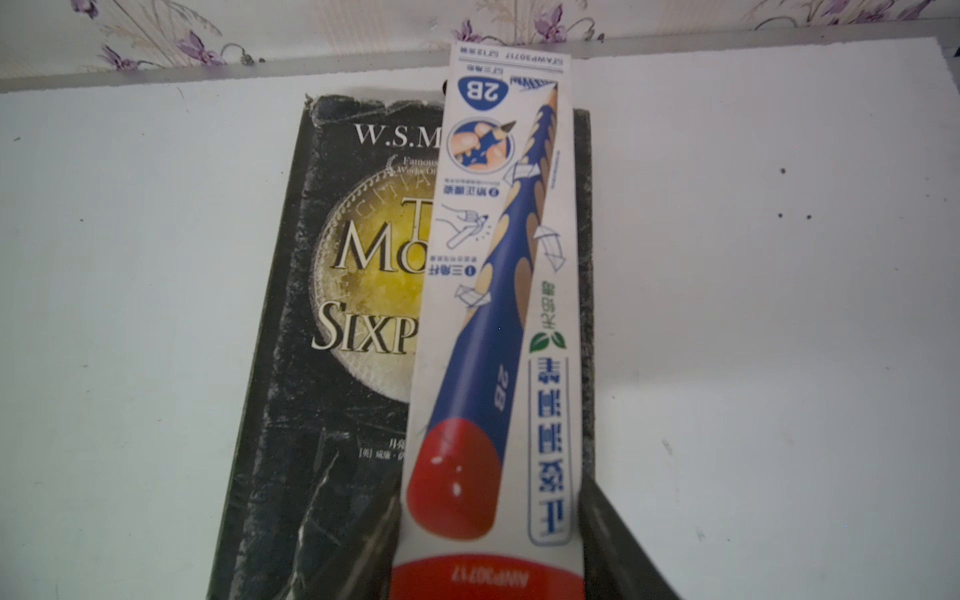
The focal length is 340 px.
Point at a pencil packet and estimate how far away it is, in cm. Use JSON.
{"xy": [491, 540], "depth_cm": 7.8}
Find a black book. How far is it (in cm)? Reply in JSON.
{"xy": [328, 394], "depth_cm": 14.8}
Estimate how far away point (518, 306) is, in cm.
9.9
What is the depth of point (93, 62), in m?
0.225
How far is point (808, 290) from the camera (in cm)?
17.5
